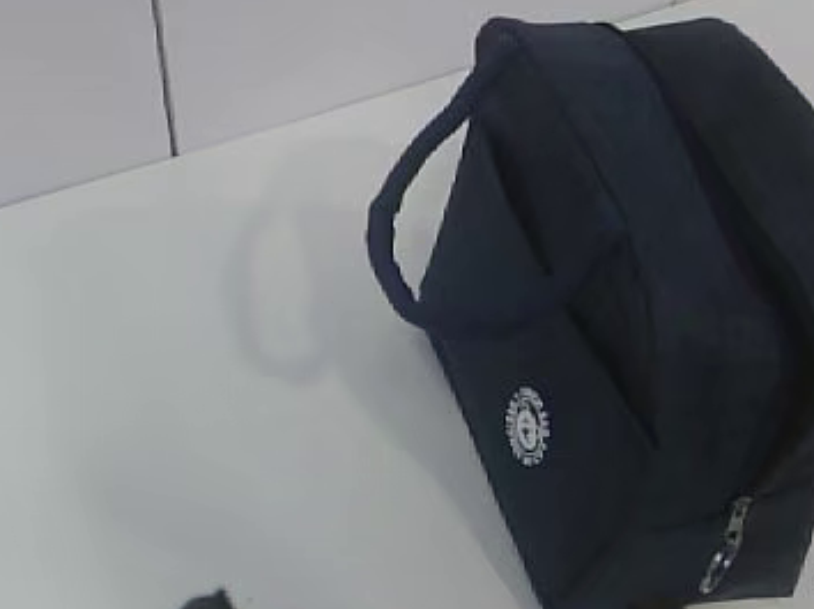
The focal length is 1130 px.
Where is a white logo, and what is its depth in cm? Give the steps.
Location: (527, 419)
Edges: (526, 387), (526, 465)
Span in pixels = 465 - 387 = 78 px
Physical span ~ 3.5 cm
Depth = focal length * physical span / span in pixels = 1130 * 3.5 / 78 = 50.7 cm
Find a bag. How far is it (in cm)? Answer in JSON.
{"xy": [670, 304], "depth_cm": 38.1}
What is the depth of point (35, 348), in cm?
59.0
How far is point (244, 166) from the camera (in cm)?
69.9
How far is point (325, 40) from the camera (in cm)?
69.9
